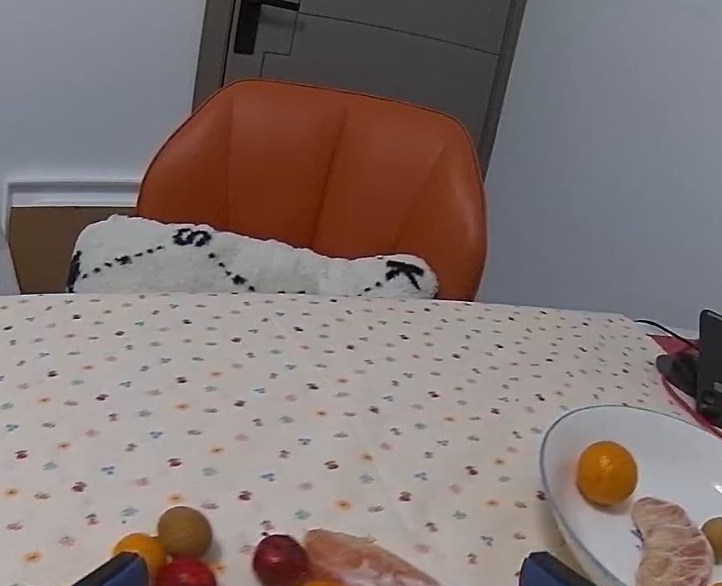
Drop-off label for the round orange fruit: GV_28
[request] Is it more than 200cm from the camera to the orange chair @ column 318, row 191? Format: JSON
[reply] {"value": false}
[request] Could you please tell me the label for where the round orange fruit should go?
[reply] The round orange fruit should go to GV_28.
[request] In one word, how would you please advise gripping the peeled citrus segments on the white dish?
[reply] Gently
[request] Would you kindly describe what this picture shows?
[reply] A table with a patterned cloth holds several pieces of fruit and a white dish, with an orange chair and a fluffy white cushion behind it.
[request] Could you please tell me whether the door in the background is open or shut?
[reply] It is shut.
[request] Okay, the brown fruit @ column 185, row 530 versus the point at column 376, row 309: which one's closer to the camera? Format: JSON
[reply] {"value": "brown fruit @ column 185, row 530"}
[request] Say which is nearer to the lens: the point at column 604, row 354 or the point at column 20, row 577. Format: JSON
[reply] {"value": "point at column 20, row 577"}
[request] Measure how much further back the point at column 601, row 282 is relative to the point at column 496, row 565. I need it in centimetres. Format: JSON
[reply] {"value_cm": 111.9}
